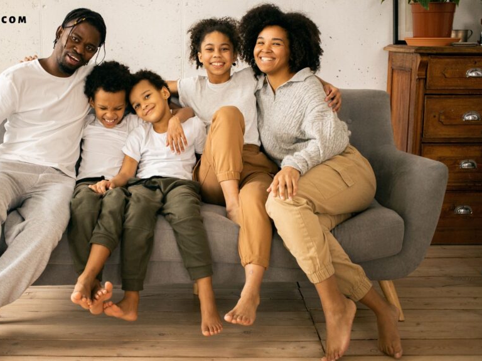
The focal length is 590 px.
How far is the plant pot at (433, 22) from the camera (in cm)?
303.3
